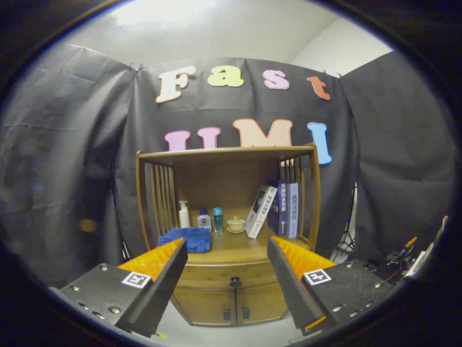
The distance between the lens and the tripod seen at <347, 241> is 1.023 meters.
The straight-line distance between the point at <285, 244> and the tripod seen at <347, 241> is 1.508 meters.
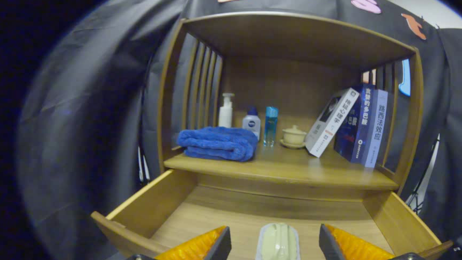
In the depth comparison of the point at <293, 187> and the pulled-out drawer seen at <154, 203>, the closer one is the pulled-out drawer seen at <154, 203>.
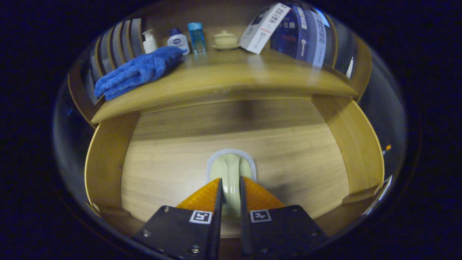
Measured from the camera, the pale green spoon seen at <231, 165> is 0.154 meters away.
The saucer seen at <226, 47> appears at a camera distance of 0.257 meters.
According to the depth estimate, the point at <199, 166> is 0.184 meters from the camera.
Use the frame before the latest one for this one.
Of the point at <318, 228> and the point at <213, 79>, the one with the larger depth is the point at <213, 79>.
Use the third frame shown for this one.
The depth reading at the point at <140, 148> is 0.207 meters.
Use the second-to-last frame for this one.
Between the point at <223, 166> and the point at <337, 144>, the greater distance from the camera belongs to the point at <337, 144>.
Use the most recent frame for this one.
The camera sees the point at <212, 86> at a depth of 0.128 meters.
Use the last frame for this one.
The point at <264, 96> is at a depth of 0.280 meters.
